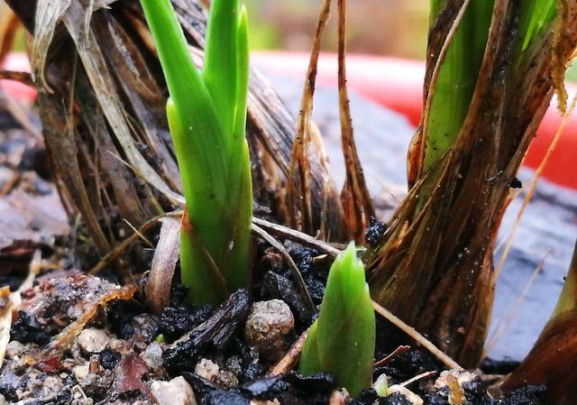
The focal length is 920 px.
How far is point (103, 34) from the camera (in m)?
0.19
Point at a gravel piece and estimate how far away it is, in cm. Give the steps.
Pixel: (269, 327)
Edge pixels: (265, 357), (273, 299)
Size in the image = √((273 − 265)² + (357 − 299)²) = 59 px
True size ≈ 1.0 cm
Distance from the camera = focal length × true size / size in the image = 920 × 1.0 / 59 = 15.6 cm
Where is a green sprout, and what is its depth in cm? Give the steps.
Pixel: (343, 327)
Edge pixels: (340, 383), (351, 243)
Size in the image = √((351 − 340)² + (383 − 243)²) = 140 px
True size ≈ 2.2 cm
Distance from the camera = focal length × true size / size in the image = 920 × 2.2 / 140 = 14.5 cm
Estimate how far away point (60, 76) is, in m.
0.19
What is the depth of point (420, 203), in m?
0.16
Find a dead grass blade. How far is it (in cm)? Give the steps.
Pixel: (416, 336)
Edge pixels: (372, 303), (462, 369)
Size in the image = √((462 − 372)² + (369 − 303)²) = 112 px
True size ≈ 2.0 cm
Distance from the camera = focal length × true size / size in the image = 920 × 2.0 / 112 = 16.4 cm
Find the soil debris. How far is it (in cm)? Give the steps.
Pixel: (209, 333)
Edge pixels: (167, 369), (250, 298)
Size in the image = √((250 − 167)² + (369 − 298)²) = 109 px
True size ≈ 1.9 cm
Distance from the camera = focal length × true size / size in the image = 920 × 1.9 / 109 = 16.0 cm
